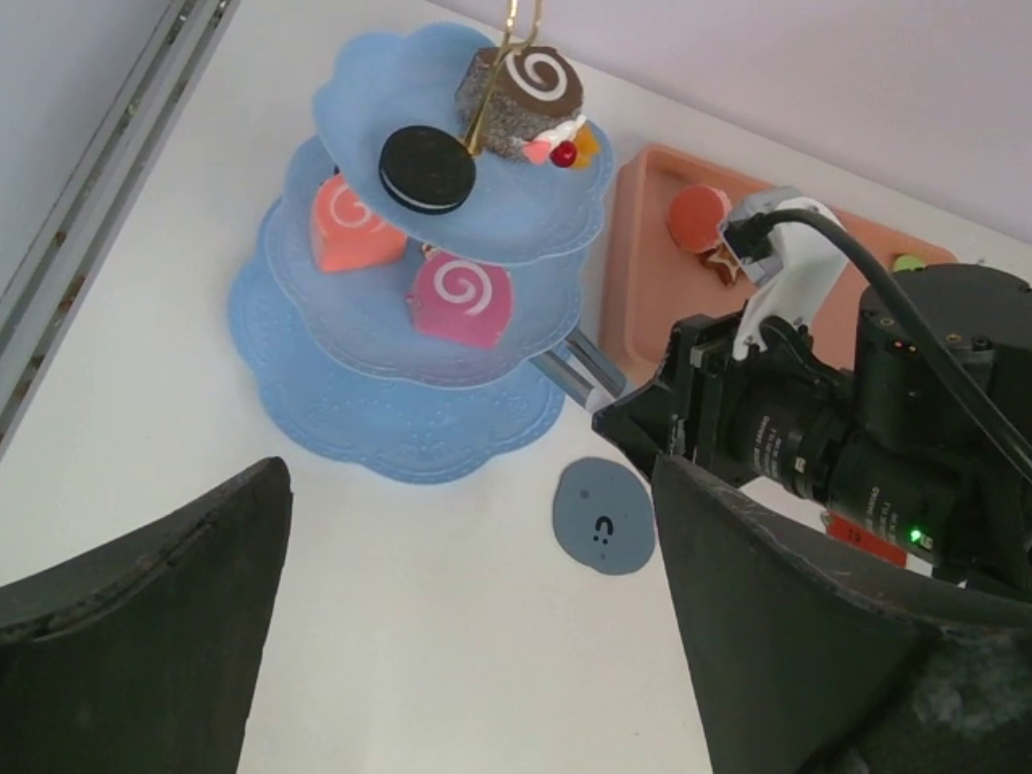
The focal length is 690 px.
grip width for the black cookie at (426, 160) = 5 cm
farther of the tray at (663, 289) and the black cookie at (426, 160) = The tray
